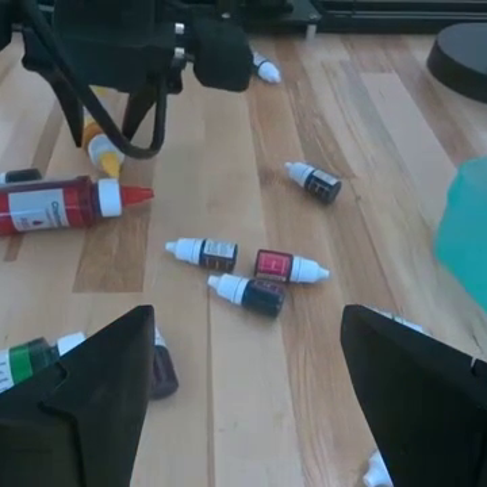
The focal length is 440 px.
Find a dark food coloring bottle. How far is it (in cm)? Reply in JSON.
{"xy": [315, 180], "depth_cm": 34.5}
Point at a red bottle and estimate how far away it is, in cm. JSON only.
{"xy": [33, 204], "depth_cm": 30.1}
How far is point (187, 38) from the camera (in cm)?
28.6
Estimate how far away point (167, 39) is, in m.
0.23
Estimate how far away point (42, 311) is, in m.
0.28
